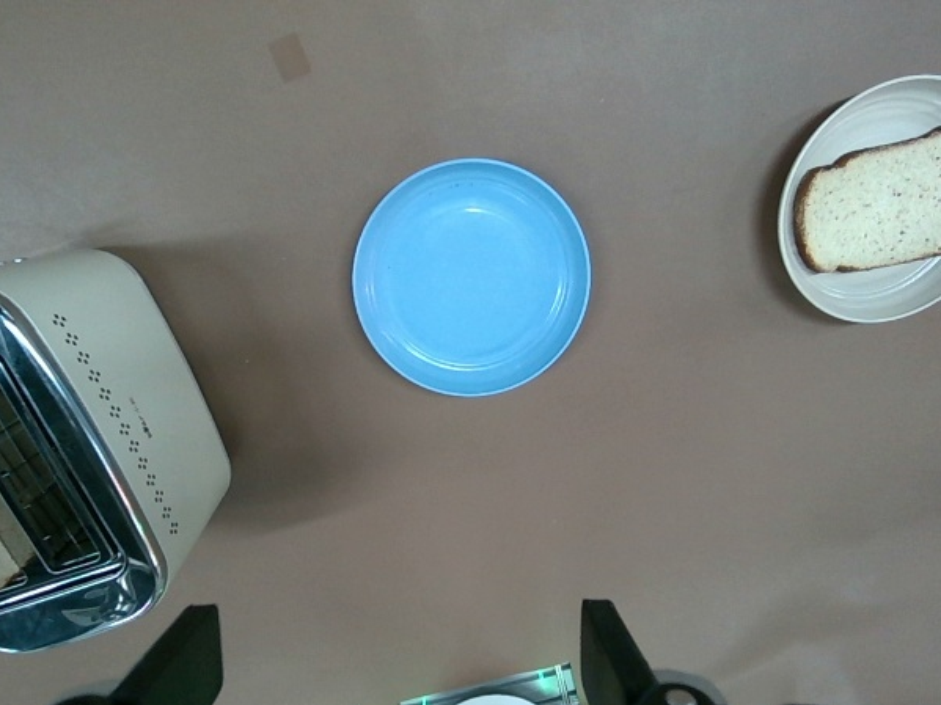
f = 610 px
Operator: If the toaster slid straight away from the gripper, which way would it move across this image, left or right?
Robot: left
Operator: If I flick the toaster sideways toward whichever left-or-right border of the image is closest, does it go left or right?
Robot: left
